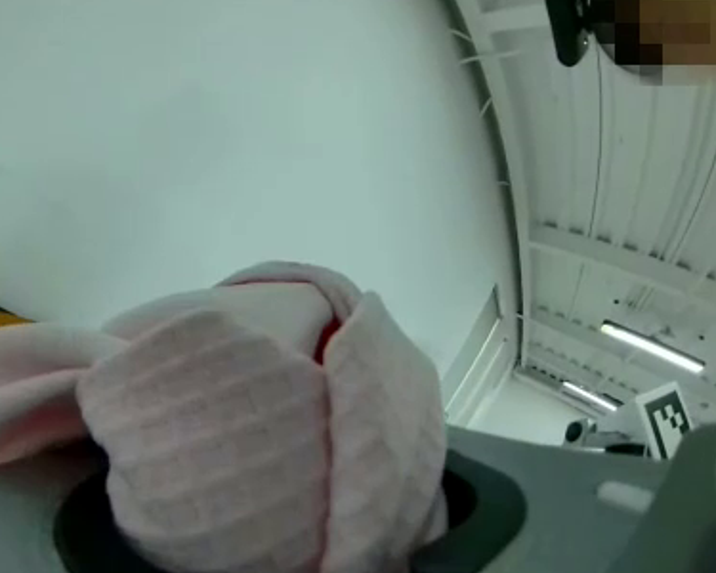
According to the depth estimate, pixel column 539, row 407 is 5.58 m from the camera.
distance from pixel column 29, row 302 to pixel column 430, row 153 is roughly 1.70 m
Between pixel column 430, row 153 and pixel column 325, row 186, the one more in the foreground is pixel column 325, row 186.
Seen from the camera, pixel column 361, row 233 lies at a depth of 1.23 m.
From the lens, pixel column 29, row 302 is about 0.42 m away.
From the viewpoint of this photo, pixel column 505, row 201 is 2.47 m away.
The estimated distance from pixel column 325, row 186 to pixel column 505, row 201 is 2.08 m.
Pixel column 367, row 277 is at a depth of 1.35 m.
